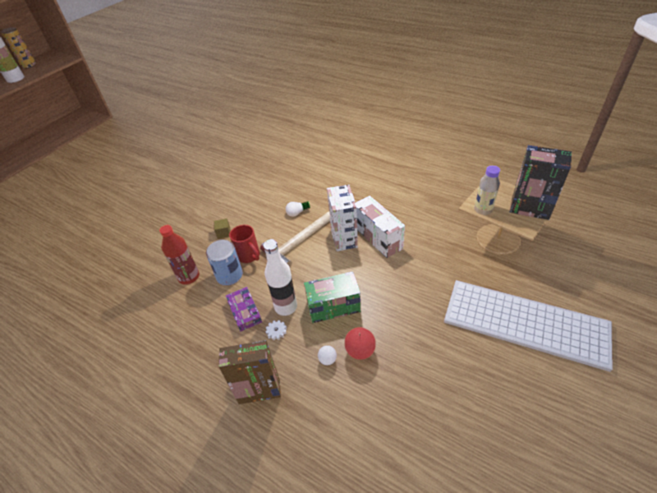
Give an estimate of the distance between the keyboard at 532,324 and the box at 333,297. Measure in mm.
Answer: 470 millimetres
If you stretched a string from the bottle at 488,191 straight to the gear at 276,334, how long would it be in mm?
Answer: 622 millimetres
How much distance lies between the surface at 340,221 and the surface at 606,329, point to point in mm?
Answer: 677 millimetres
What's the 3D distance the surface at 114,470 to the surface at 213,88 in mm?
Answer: 1654 millimetres
